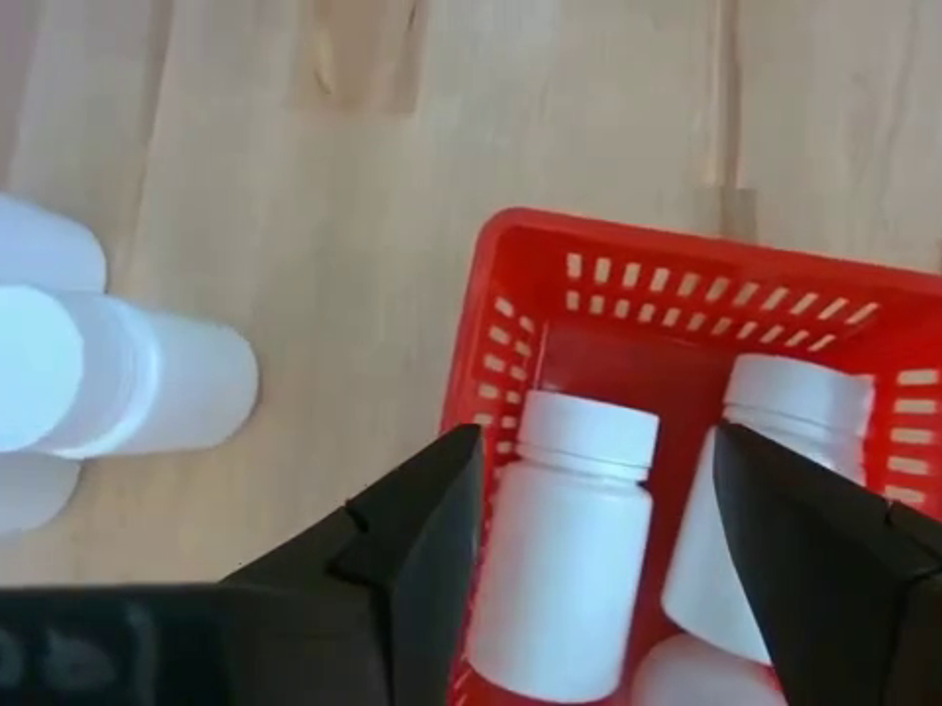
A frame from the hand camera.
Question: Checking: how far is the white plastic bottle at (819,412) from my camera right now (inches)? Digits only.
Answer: 6.0

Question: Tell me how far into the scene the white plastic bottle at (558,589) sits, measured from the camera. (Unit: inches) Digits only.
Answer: 5.9

